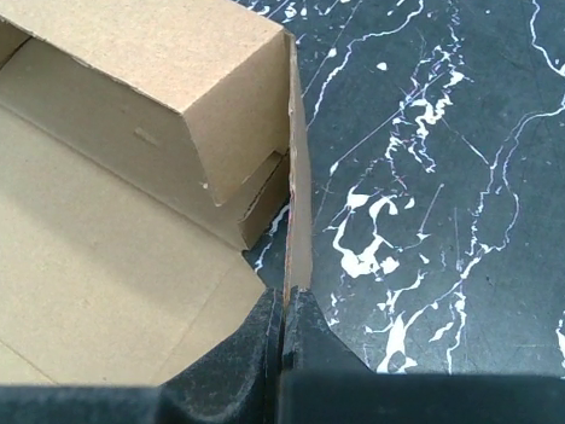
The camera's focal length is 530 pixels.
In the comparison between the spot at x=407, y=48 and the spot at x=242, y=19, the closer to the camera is the spot at x=242, y=19.
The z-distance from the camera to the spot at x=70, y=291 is 0.242 m.
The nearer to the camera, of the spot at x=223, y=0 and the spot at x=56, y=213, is the spot at x=223, y=0.
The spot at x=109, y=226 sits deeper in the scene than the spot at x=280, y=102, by 0.065 m.
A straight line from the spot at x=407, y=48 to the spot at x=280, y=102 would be 0.111 m long.
